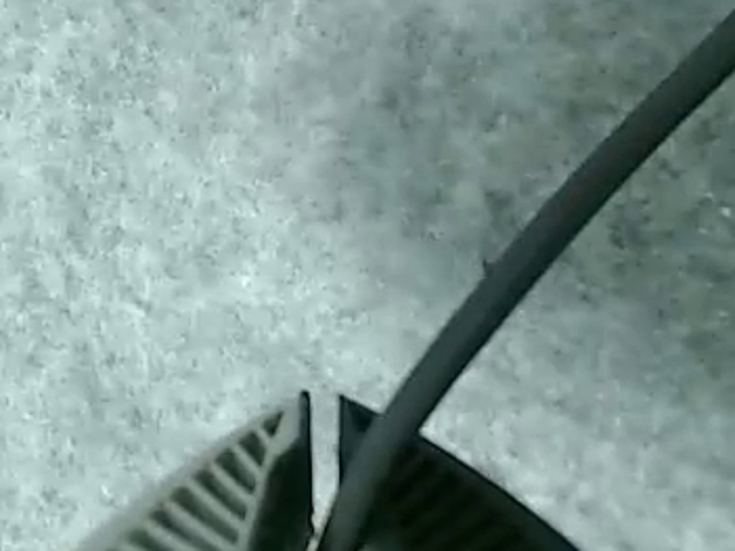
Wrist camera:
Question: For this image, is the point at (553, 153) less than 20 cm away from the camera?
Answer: Yes.

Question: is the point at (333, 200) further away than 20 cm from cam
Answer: No.

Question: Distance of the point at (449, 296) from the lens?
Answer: 14.1 cm.

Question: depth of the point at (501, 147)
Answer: 13.3 cm.

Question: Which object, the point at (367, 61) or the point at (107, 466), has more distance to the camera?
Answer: The point at (107, 466).

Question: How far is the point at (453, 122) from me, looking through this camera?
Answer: 13.5 cm.

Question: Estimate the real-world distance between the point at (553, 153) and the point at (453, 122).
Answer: 1.5 cm.

